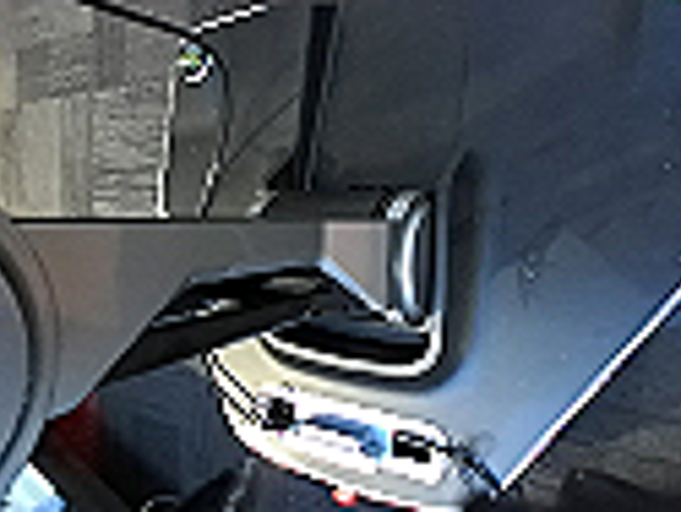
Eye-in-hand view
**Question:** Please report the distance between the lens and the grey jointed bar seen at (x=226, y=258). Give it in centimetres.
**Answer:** 25.1

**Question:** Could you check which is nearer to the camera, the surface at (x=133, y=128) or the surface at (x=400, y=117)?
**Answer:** surface at (x=400, y=117)

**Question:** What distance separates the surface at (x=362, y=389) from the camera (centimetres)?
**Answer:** 48.4

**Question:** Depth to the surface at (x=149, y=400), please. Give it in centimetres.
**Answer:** 120.3

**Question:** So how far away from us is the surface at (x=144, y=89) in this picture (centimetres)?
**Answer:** 109.8

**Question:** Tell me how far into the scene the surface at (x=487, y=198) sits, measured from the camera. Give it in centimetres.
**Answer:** 44.0

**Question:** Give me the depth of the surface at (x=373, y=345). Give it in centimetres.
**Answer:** 50.4

